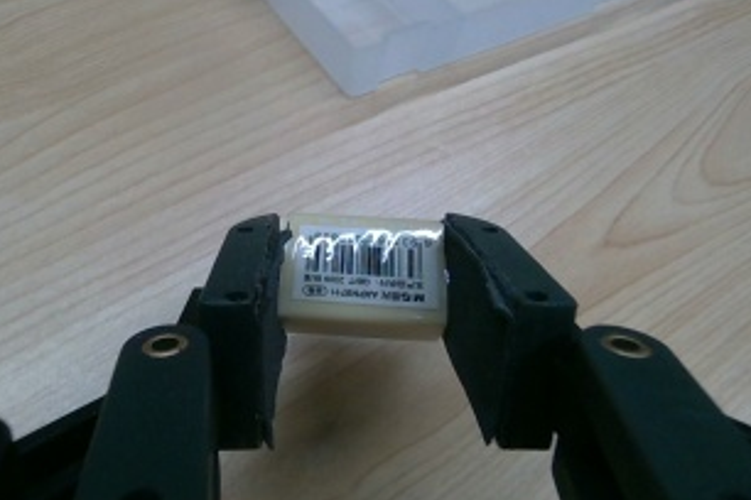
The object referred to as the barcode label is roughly 25 mm long.
